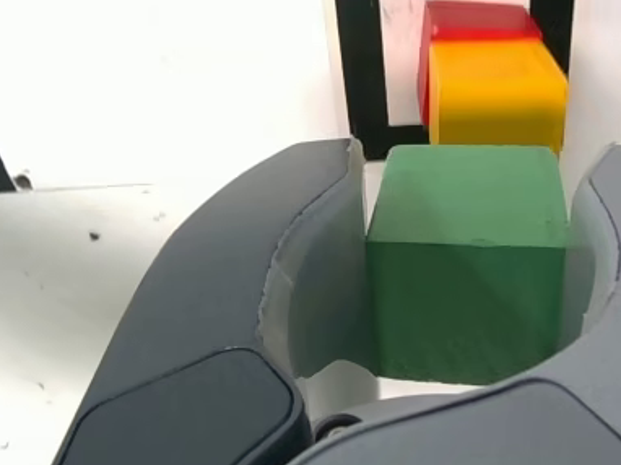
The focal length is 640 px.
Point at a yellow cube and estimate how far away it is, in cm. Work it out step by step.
Location: (499, 93)
Edges: (429, 96), (566, 96)
Span in the image = 566 - 429 = 137 px
True span ≈ 4.4 cm
Distance = focal length · true span / span in the image = 640 · 4.4 / 137 = 20.6 cm
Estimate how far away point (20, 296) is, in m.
0.352
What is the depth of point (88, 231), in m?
0.326
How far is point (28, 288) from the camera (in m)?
0.348
